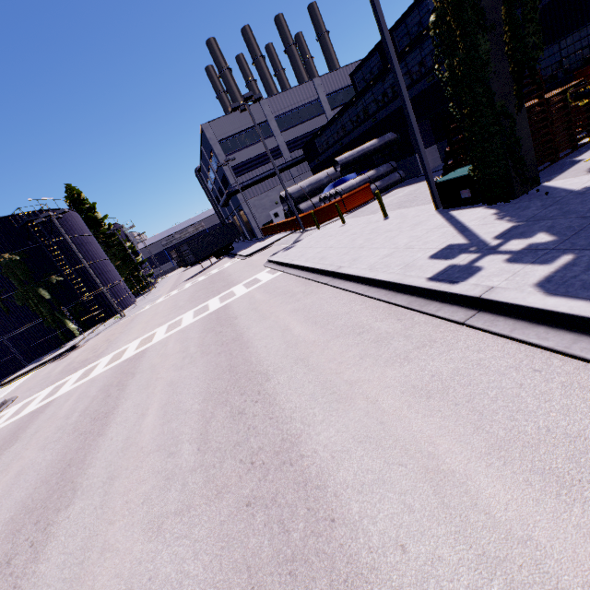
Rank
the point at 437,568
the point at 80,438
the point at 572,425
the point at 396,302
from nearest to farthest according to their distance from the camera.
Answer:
the point at 437,568 < the point at 572,425 < the point at 396,302 < the point at 80,438

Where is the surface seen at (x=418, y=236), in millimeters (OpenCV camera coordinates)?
(3553, -1677, 8453)

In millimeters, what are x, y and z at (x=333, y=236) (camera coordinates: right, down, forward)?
(1924, -2944, 14836)

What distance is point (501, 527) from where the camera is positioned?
2.16 metres

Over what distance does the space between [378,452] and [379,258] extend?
5954 mm

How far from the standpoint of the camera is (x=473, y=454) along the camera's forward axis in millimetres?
2701

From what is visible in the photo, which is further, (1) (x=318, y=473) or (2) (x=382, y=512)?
(1) (x=318, y=473)

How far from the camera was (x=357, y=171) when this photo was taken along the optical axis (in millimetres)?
29562

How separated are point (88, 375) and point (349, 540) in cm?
1373

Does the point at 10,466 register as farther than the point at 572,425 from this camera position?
Yes

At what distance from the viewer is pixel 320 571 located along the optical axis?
2422 mm

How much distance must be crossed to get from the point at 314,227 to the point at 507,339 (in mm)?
20415

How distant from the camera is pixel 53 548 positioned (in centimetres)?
406

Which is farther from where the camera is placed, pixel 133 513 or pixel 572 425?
pixel 133 513

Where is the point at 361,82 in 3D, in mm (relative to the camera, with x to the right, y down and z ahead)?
(6177, -19640, 27266)

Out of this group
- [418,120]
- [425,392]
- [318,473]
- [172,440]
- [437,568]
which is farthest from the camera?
[418,120]

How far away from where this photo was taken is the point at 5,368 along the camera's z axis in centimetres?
2581

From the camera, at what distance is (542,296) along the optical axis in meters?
3.77

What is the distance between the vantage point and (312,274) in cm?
1082

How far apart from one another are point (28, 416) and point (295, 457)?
41.8 feet

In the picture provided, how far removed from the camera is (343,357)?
5109 mm

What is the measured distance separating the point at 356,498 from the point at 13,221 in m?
35.8

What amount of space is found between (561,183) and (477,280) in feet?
15.7
